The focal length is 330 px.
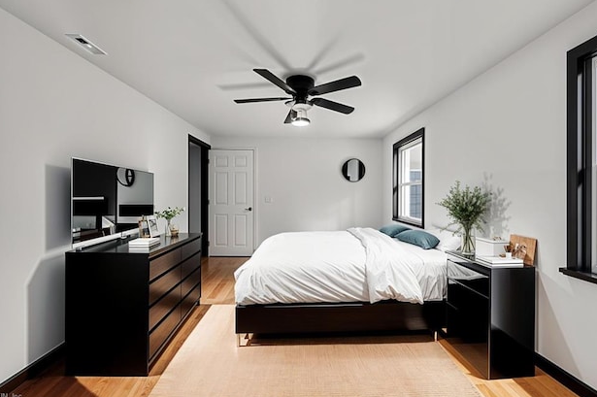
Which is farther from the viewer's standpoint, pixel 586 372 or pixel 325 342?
pixel 325 342

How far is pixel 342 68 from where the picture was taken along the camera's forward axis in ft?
9.36

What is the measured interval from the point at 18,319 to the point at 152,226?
1.11 metres

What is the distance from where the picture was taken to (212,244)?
6376 millimetres

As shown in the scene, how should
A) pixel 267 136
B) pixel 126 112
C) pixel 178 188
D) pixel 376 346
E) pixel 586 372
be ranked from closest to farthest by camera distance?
pixel 586 372, pixel 376 346, pixel 126 112, pixel 178 188, pixel 267 136

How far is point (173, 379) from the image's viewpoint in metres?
2.28

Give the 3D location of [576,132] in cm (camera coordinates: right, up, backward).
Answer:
(174, 41, -205)

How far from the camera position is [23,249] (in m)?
2.15

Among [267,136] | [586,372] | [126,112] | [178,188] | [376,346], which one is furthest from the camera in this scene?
[267,136]

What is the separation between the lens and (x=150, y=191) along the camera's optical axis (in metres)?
3.63

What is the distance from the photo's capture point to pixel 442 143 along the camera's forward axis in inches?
153

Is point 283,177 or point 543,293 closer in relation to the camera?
point 543,293

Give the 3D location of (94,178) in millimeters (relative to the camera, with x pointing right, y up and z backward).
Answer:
(-1621, 162, -2625)

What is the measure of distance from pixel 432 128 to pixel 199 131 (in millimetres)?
3700

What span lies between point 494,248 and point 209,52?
2605mm

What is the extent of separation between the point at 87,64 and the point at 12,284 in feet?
5.83

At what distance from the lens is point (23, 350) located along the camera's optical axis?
2.15 m

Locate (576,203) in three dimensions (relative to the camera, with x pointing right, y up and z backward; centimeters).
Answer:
(173, -3, -205)

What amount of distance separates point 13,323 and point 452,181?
13.0 feet

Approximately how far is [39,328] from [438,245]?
3496mm

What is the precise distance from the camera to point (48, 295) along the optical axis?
2.34 meters

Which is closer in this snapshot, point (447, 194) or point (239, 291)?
point (239, 291)

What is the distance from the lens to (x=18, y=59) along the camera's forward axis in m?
2.09
